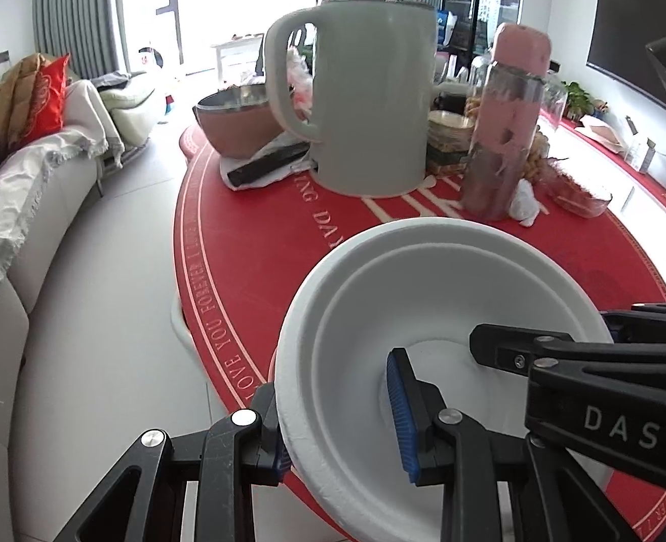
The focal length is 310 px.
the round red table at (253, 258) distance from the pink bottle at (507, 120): 285 millimeters
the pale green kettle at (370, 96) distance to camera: 292 millimeters
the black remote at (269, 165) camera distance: 387 millimeters
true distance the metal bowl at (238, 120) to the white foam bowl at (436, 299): 363 millimeters
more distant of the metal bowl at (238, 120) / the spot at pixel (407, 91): the metal bowl at (238, 120)
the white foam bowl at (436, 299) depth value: 135 millimeters
